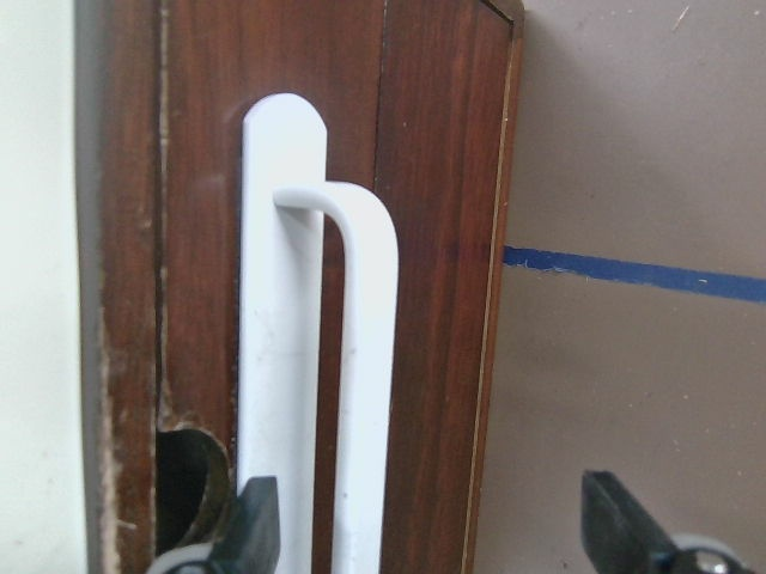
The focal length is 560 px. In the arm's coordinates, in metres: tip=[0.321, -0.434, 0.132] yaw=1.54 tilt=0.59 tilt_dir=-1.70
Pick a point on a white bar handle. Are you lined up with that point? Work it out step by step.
White bar handle: pixel (289, 194)
Going straight down, the gripper lands at: (426, 488)
Error right in the image ≈ -0.018 m
Error up in the image ≈ 0.083 m
Image right, in the arm's axes = (cos(yaw), sin(yaw)) = (cos(1.54), sin(1.54)) = (0.031, 1.000)
Image up, in the arm's axes = (-sin(yaw), cos(yaw)) = (-1.000, 0.031)
Move = error right × image right + error up × image up = -0.018 × (0.031, 1.000) + 0.083 × (-1.000, 0.031) = (-0.084, -0.015) m
Goal = tip + move = (0.321, -0.434) + (-0.084, -0.015) = (0.237, -0.449) m
Distance to move = √((-0.084)² + (-0.015)²) = 0.085 m
Lined up (within 0.02 m)? 0.085 ≥ 0.02, so no
